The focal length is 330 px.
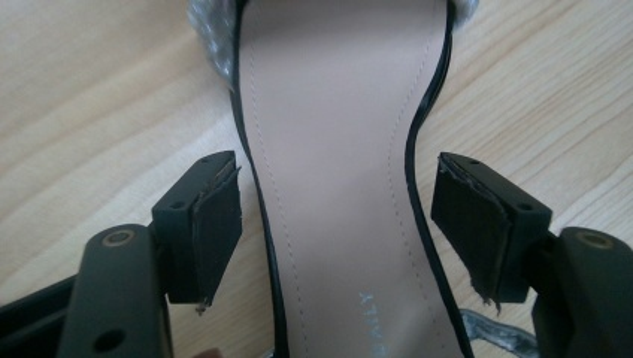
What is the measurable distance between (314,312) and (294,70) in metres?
0.082

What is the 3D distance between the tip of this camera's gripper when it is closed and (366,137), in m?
0.016

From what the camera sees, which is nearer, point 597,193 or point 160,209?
point 160,209

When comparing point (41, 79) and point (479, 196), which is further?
point (41, 79)

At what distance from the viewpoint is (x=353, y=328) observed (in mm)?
87

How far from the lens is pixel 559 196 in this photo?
134 millimetres

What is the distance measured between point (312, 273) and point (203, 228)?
34 mm

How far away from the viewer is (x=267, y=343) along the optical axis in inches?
4.93

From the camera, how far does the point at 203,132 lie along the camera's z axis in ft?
0.422

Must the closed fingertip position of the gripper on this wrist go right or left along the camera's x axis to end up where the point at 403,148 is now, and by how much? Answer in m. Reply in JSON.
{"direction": "right", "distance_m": 0.025}

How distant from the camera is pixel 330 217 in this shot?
0.322ft

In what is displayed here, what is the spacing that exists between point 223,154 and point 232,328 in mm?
70

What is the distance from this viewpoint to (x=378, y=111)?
0.374ft

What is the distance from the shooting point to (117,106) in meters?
0.128

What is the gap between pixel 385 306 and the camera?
8.7 centimetres

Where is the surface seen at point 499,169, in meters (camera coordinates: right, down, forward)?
(0.076, -0.004, 0.134)

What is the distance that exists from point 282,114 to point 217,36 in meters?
0.033

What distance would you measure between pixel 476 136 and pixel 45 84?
17.5 centimetres

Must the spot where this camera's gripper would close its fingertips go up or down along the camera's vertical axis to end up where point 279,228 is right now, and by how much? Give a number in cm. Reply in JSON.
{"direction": "down", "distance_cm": 2.0}

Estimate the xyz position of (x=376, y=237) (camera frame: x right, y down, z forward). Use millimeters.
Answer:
(18, 17, 95)

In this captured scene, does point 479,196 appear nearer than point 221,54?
Yes

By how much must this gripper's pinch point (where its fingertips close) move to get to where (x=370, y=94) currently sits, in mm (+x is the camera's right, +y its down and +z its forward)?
(15, -26, 9)

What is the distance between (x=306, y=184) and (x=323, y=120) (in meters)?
0.025

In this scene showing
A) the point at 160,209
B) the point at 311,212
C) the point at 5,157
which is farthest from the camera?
the point at 5,157

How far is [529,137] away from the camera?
0.444 feet

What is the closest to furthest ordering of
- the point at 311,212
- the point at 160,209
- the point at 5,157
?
the point at 160,209 < the point at 311,212 < the point at 5,157

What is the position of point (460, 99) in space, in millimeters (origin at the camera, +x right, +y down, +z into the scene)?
(60, -33, 135)
